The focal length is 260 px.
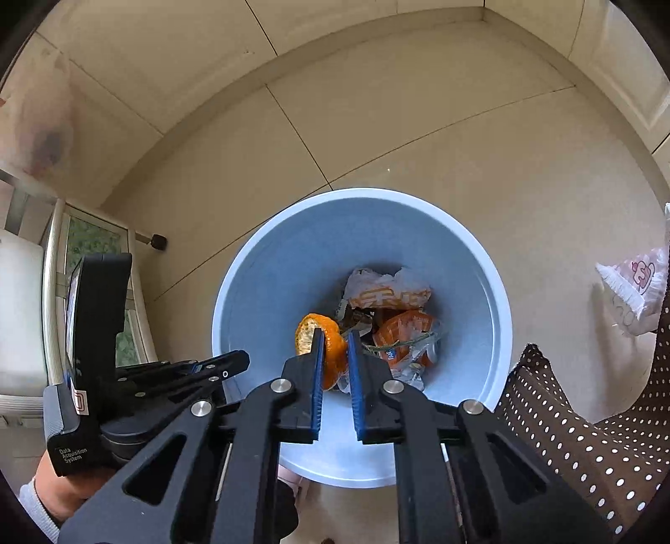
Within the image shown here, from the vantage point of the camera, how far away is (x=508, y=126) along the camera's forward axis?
1.435 feet

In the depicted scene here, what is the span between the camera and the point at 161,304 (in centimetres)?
57.1

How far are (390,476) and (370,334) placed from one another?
9.18 inches

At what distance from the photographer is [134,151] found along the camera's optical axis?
601mm

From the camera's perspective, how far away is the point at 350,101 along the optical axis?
551 millimetres

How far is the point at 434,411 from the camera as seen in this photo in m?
0.07

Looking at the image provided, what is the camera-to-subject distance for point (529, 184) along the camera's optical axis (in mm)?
405

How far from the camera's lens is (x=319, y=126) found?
0.56 meters

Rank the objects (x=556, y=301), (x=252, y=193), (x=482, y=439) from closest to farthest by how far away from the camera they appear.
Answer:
(x=482, y=439) → (x=556, y=301) → (x=252, y=193)

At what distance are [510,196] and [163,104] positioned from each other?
3.086ft

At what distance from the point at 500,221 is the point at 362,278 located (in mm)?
301

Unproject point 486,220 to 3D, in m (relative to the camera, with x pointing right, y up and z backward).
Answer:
(0.286, 0.100, -0.419)

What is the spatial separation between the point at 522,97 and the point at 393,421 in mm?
816

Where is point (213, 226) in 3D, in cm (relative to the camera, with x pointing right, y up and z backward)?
(-28.9, 11.3, -57.0)

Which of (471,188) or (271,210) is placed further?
(271,210)

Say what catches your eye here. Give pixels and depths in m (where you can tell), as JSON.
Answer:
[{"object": "pink printed bag", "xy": [636, 288]}, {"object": "light blue bin", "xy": [272, 293], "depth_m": 0.301}]

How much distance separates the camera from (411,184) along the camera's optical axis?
1.541 ft

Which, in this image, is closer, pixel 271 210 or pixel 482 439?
pixel 482 439
